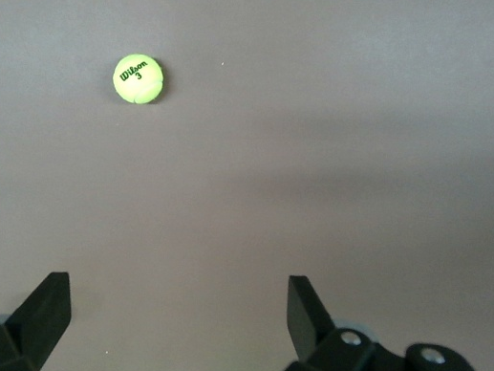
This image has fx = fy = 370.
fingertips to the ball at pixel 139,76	38.0 centimetres.
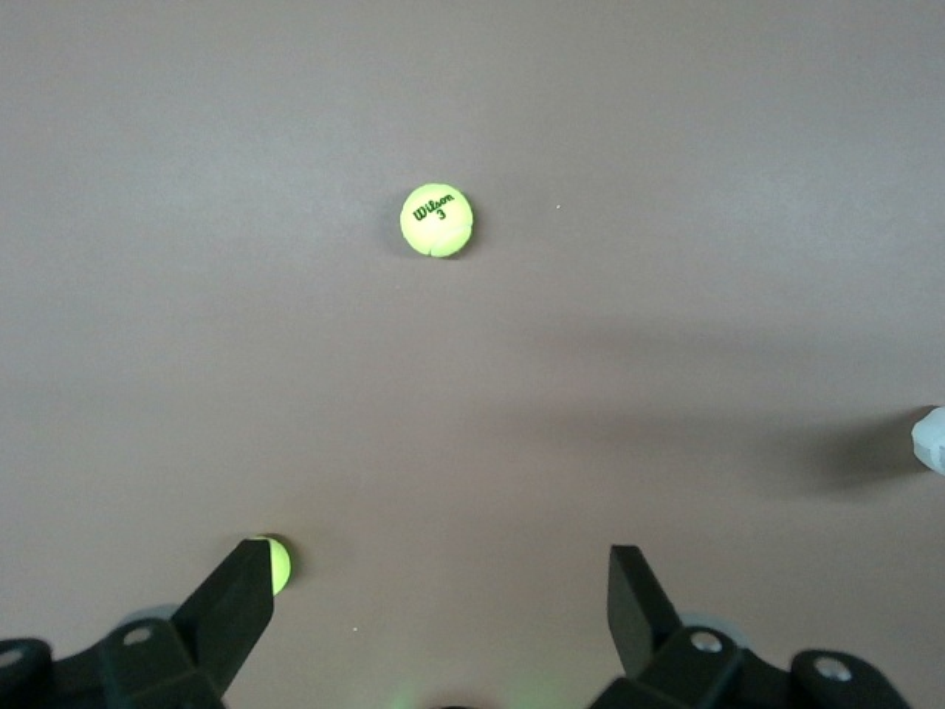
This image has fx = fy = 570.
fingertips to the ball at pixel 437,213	41.2 centimetres.
